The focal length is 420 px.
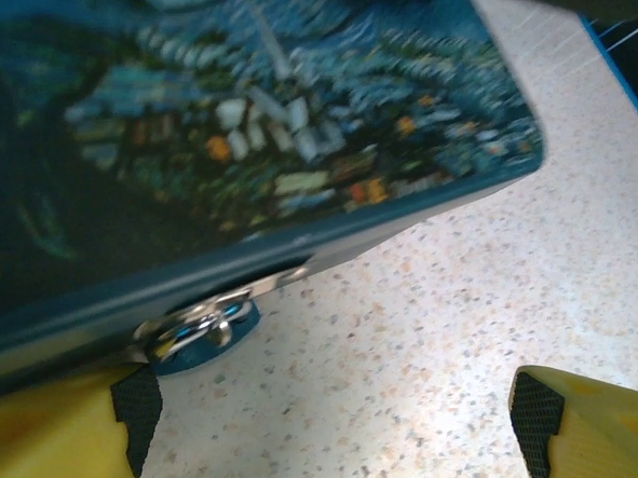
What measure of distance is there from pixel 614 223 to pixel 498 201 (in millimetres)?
134

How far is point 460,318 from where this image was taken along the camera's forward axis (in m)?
0.172

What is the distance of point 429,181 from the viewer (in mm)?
64

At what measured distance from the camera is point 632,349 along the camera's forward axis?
0.238m

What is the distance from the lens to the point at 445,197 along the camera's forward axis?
0.066 metres

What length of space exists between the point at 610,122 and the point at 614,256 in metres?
0.162

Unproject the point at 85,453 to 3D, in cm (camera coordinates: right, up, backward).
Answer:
(-3.9, -3.6, -7.0)

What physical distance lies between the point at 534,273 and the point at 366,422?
0.431 feet

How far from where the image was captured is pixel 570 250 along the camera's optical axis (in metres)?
0.242

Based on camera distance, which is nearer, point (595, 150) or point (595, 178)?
point (595, 178)

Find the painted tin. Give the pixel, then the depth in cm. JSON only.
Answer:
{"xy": [250, 135], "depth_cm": 5.5}

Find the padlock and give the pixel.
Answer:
[201, 330]

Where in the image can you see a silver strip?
(277, 283)

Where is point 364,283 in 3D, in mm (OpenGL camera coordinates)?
(16, -16, -152)

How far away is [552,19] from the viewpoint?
1.253 feet

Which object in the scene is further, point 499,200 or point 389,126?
point 499,200

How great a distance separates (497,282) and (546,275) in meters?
0.045

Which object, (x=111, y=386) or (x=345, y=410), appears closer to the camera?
(x=111, y=386)

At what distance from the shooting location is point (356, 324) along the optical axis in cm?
14.4

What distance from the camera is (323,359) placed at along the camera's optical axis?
0.132 metres
